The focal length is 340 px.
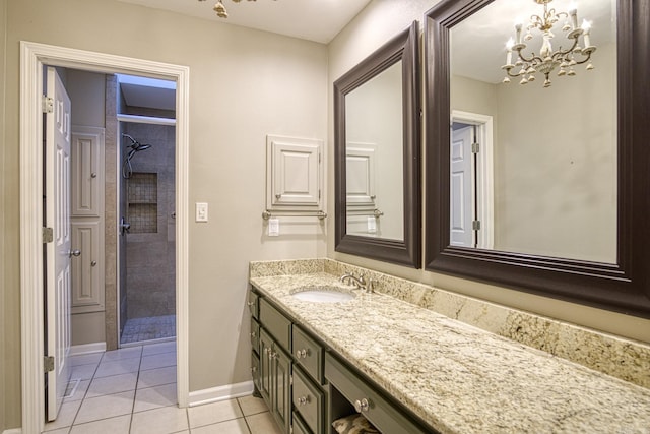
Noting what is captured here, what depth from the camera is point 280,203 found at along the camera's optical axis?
2.36 meters

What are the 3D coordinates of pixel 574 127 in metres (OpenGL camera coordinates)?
(0.73, 0.26, -1.01)

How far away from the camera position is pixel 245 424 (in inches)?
77.7

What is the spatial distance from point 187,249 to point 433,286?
1479 millimetres

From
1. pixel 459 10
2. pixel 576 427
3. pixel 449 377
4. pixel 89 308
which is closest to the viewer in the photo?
pixel 576 427

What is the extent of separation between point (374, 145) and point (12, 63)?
197cm

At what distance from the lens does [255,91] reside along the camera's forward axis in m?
2.32

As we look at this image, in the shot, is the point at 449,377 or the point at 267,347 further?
the point at 267,347

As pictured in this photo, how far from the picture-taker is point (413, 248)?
1609mm

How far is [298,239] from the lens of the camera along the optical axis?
96.2 inches

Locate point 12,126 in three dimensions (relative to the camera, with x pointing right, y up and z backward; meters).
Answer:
(-1.64, 0.47, -1.80)

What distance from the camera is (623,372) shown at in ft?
2.87

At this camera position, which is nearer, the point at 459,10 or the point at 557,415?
the point at 557,415

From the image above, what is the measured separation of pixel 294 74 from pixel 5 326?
224 cm

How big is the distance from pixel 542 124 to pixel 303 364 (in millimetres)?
1227

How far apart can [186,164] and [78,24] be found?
0.93 meters

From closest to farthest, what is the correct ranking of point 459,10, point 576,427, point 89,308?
point 576,427, point 459,10, point 89,308

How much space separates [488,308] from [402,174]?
75 centimetres

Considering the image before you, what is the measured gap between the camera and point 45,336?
1954 millimetres

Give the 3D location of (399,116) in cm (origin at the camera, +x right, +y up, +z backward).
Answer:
(38, 51, -175)

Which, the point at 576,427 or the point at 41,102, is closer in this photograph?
the point at 576,427

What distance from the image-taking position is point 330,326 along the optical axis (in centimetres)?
125

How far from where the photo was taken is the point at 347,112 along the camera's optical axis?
7.30ft
